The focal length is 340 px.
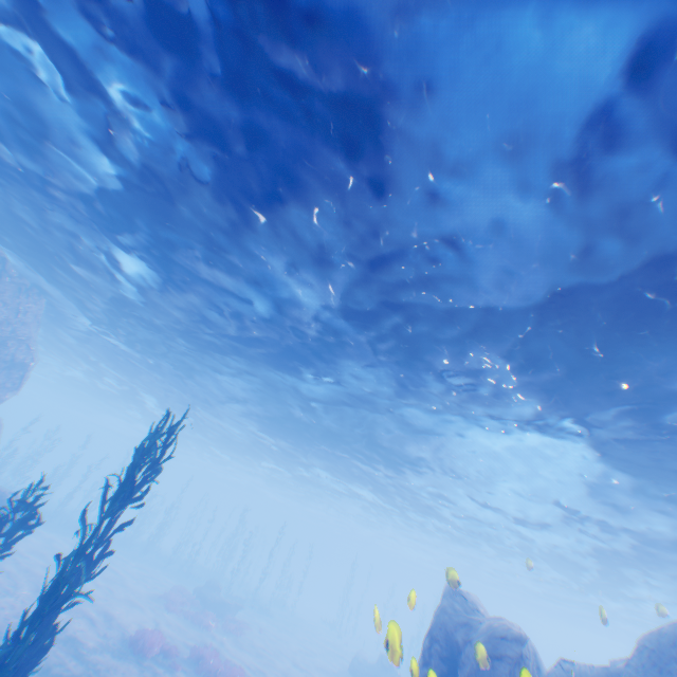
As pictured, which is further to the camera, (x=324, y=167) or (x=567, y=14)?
(x=324, y=167)

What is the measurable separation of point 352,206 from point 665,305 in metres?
7.07

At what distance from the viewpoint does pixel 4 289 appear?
1855cm

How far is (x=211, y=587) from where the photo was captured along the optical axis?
28.0 m

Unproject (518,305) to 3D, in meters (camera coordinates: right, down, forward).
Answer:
(4.55, -0.84, 8.54)

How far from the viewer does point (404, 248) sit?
841cm

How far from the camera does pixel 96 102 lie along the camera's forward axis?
27.1 feet

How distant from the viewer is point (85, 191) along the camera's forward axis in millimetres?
11211

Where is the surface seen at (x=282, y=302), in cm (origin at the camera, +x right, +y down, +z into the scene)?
(-200, -131, 1216)

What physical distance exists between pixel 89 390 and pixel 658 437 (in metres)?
54.0

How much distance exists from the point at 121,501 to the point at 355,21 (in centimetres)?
1060

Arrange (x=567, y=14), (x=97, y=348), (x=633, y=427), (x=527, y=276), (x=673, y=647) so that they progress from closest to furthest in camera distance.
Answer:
(x=567, y=14)
(x=527, y=276)
(x=673, y=647)
(x=633, y=427)
(x=97, y=348)

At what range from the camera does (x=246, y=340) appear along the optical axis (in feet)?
51.3

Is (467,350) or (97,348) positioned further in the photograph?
(97,348)

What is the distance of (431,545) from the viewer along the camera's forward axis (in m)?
43.9

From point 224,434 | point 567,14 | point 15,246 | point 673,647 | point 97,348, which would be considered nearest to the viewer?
point 567,14

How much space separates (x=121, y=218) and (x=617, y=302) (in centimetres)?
1468

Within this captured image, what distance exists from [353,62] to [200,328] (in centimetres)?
1345

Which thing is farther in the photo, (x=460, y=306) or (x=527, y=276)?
(x=460, y=306)

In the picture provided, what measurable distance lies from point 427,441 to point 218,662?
1450 cm

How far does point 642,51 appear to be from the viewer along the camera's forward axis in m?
4.52

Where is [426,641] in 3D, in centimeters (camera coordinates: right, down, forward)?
(266, 914, 1021)

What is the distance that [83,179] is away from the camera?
10.7m
